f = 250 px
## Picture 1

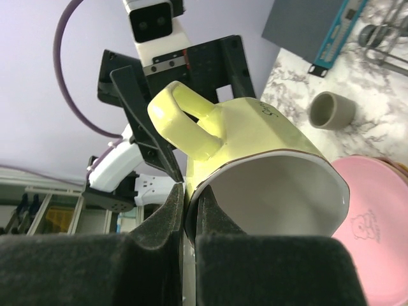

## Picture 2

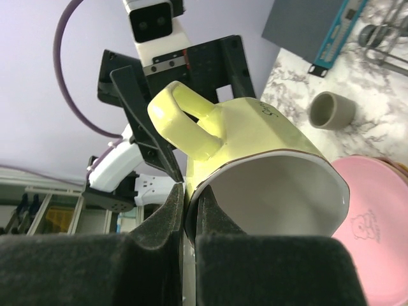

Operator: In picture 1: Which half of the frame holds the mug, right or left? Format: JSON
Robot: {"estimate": "right"}
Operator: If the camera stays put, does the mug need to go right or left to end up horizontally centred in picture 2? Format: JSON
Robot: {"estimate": "left"}
